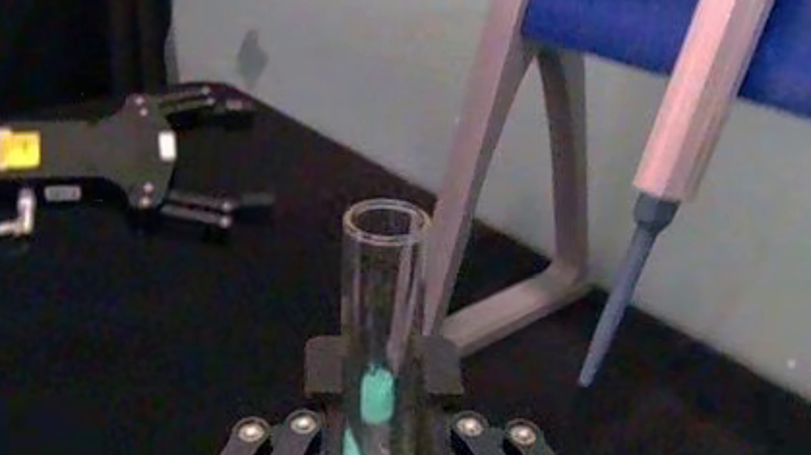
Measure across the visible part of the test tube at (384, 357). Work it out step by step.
Actual size: about 1.4 cm
Edge pixels: (346, 356), (421, 358)
Size in the image = sqrt((421 - 346)^2 + (358 - 356)^2) = 75 px
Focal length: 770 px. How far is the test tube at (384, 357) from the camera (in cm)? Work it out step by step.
Depth = focal length * actual size / size in the image = 770 * 1.4 / 75 = 14.4 cm
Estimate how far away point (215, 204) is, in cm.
40.0
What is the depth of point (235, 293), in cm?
52.7
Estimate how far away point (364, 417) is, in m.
0.141
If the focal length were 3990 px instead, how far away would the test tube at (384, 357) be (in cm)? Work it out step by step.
Depth = focal length * actual size / size in the image = 3990 * 1.4 / 75 = 74.5 cm
